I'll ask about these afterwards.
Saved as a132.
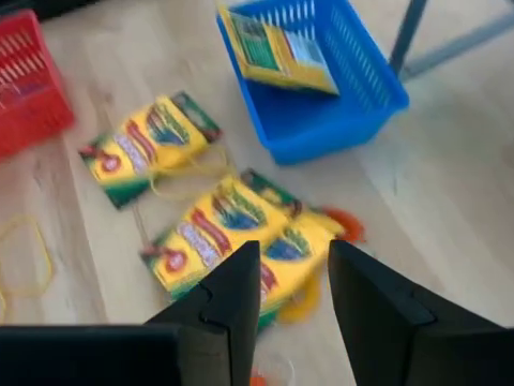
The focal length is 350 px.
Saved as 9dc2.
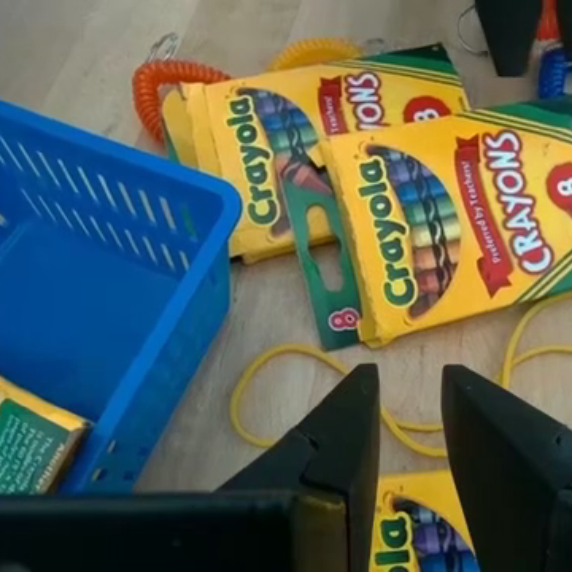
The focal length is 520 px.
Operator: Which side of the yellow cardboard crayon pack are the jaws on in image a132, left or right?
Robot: Right.
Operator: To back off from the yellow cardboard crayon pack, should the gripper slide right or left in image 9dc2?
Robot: Left.
